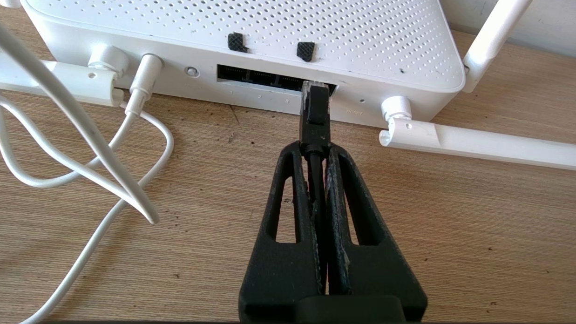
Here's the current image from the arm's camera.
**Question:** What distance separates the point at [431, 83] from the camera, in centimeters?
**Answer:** Measured from the camera, the point at [431, 83] is 14.0 cm away.

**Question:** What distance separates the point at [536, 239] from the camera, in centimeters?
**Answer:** Measured from the camera, the point at [536, 239] is 15.2 cm away.

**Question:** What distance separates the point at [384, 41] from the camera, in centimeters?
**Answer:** Measured from the camera, the point at [384, 41] is 14.7 cm away.

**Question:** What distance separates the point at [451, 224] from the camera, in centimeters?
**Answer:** Measured from the camera, the point at [451, 224] is 14.6 cm away.

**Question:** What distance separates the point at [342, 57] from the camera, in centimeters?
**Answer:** Measured from the camera, the point at [342, 57] is 13.7 cm away.

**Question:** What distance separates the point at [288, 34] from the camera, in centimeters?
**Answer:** Measured from the camera, the point at [288, 34] is 13.7 cm away.

